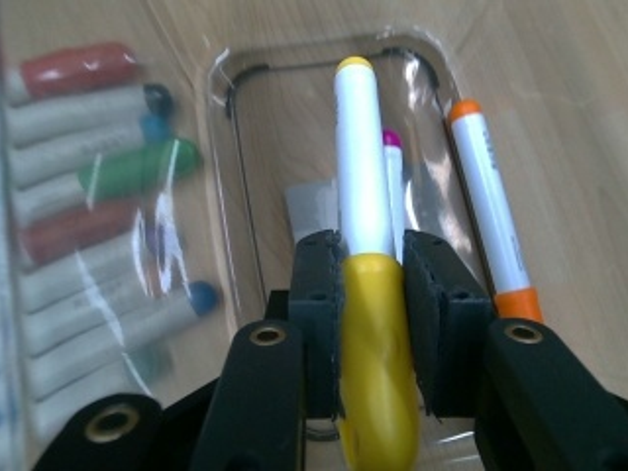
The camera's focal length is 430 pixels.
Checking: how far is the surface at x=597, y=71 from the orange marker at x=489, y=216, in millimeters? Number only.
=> 111
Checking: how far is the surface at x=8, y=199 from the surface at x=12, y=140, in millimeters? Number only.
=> 26
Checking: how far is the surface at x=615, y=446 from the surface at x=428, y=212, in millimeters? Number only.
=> 153
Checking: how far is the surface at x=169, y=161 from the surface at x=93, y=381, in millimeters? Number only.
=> 93
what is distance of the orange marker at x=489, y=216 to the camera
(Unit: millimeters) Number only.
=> 181
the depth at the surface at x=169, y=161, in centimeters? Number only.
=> 18.7
